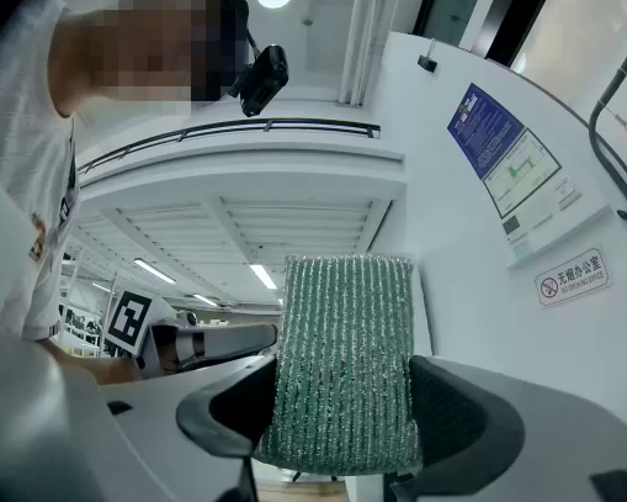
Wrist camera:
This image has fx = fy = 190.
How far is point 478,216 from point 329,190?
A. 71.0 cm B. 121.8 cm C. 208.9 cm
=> B
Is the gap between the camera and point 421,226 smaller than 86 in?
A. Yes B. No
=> A
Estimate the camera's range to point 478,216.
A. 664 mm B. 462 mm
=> A
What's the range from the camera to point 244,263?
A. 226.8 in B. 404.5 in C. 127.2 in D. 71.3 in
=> C
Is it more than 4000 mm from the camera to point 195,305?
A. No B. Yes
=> B
